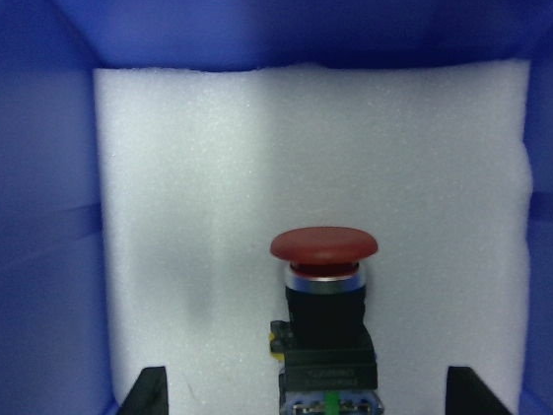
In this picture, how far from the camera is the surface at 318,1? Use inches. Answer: about 6.0 inches
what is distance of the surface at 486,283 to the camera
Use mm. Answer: about 185 millimetres
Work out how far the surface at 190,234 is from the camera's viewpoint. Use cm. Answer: about 18.5 centimetres
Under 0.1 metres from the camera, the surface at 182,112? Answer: no
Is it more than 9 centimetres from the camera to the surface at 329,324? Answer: yes
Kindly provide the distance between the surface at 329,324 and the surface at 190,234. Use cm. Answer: about 6.6 centimetres
